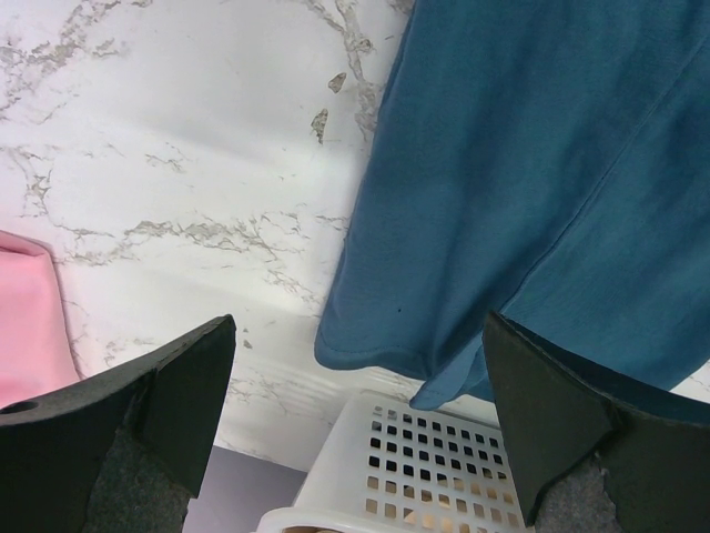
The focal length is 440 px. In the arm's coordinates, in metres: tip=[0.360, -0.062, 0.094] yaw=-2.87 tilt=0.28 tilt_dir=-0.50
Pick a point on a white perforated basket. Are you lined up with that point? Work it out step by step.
White perforated basket: at (423, 455)
Where the gripper would land: (389, 213)
Offset right in the picture ≈ 0.030 m
Offset up in the picture ≈ -0.152 m
Picture right, in the arm's axes = (cos(yaw), sin(yaw)) = (cos(-2.87), sin(-2.87)) = (-0.963, -0.268)
Picture up, in the arm's axes = (-sin(yaw), cos(yaw)) = (0.268, -0.963)
Move = offset right × picture right + offset up × picture up = 0.030 × (-0.963, -0.268) + (-0.152) × (0.268, -0.963) = (-0.070, 0.138) m
New position = tip + move = (0.360, -0.062) + (-0.070, 0.138) = (0.290, 0.076) m
Distance to move = √((-0.070)² + 0.138²) = 0.155 m
Lined up (within 0.02 m)? 0.155 ≥ 0.02, so no
